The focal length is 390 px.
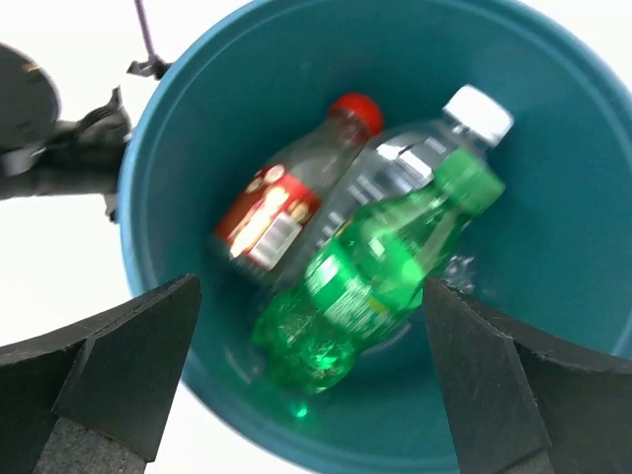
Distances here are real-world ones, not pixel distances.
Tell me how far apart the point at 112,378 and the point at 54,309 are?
41.4 cm

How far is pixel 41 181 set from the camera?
0.833 feet

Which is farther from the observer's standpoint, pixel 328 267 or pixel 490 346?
pixel 328 267

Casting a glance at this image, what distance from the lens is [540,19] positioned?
0.189 meters

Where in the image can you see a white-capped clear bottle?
[434,148]

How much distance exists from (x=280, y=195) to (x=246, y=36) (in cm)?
8.8

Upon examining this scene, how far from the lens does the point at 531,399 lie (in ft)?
0.231

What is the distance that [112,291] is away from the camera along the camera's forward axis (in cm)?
42.5

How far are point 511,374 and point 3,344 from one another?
1.674 feet

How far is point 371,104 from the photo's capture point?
0.261 m

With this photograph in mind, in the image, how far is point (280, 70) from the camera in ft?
0.757

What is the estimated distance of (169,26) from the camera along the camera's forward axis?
0.506m

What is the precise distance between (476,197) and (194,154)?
0.157 m

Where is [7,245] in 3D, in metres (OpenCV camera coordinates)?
(-0.364, 0.013, 0.439)

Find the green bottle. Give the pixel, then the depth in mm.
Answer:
[380, 286], 199 mm

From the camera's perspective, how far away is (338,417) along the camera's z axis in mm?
197

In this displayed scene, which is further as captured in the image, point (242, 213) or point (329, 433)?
point (242, 213)

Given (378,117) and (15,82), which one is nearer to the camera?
(15,82)

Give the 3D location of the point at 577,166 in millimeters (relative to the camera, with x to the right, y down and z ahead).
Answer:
(132, -36, 201)

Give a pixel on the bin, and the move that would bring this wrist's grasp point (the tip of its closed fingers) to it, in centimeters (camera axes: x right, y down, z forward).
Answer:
(296, 59), offset (-1.1, -12.3, 8.1)
